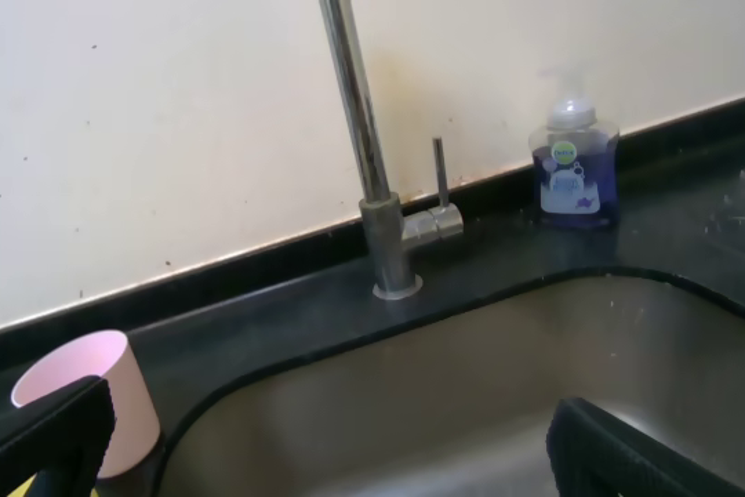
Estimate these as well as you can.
Q: how about the pink cup @ (133, 410), up or down from the gripper axis in the gripper cam?
A: Down, in the image.
Q: Camera-to-pink cup @ (133, 410) range, in cm?
A: It's roughly 31.1 cm from the lens.
Q: fingertips to the faucet @ (367, 153) under 20 cm? Return a boolean.
A: false
Q: Fingertips to the soap bottle @ (574, 164): how far, in cm?
A: The soap bottle @ (574, 164) is 43.6 cm away.
